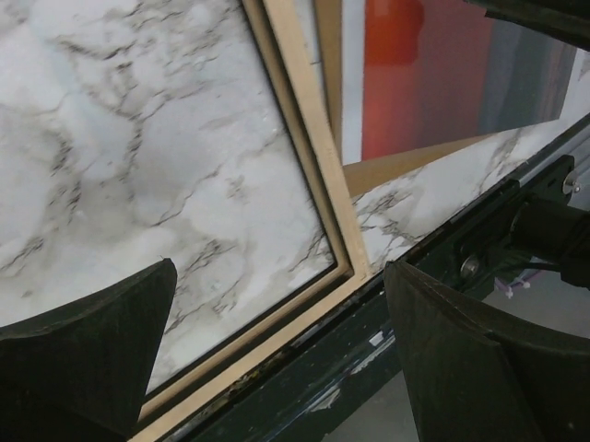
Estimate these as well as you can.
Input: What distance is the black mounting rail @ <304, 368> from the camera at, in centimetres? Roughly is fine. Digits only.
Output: 33
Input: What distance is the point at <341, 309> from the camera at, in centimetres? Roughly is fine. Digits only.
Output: 33
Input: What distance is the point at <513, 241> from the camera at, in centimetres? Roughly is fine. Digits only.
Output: 40
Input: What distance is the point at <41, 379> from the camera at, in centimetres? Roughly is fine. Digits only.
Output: 7
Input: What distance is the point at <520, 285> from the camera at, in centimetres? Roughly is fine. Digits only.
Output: 47
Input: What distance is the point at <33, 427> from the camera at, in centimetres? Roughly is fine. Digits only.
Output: 7
